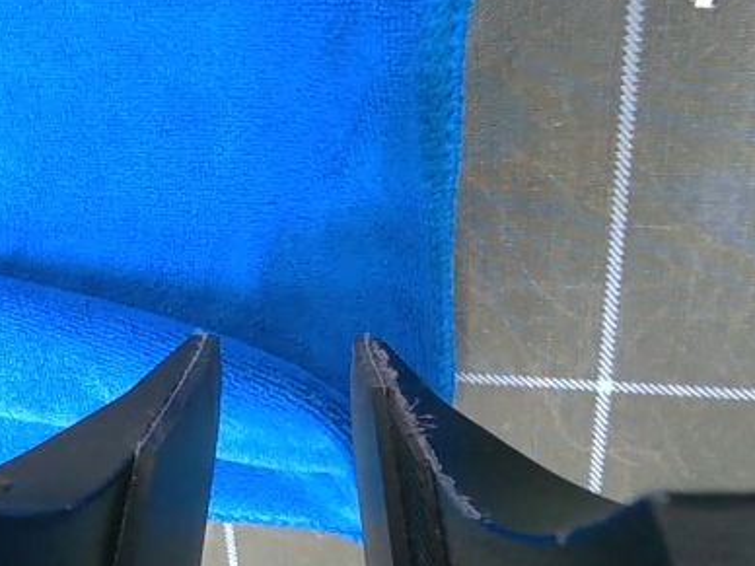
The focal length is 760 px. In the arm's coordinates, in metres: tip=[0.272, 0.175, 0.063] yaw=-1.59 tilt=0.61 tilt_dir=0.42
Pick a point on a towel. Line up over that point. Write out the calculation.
Towel: at (61, 115)
Going straight down, the gripper lands at: (326, 300)
Gap right in the picture: about -0.066 m
Gap up in the picture: about 0.041 m
Picture right, in the arm's axes = (cos(yaw), sin(yaw)) = (cos(-1.59), sin(-1.59)) = (-0.019, -1.000)
Picture up, in the arm's axes = (-sin(yaw), cos(yaw)) = (1.000, -0.019)
Move = gap right * picture right + gap up * picture up = -0.066 * (-0.019, -1.000) + 0.041 * (1.000, -0.019) = (0.042, 0.065) m
New position = tip + move = (0.272, 0.175) + (0.042, 0.065) = (0.314, 0.240) m
Length of the move = sqrt(0.042^2 + 0.065^2) = 0.077 m
Lined up to begin with (within 0.02 m)? 0.077 >= 0.02, so no
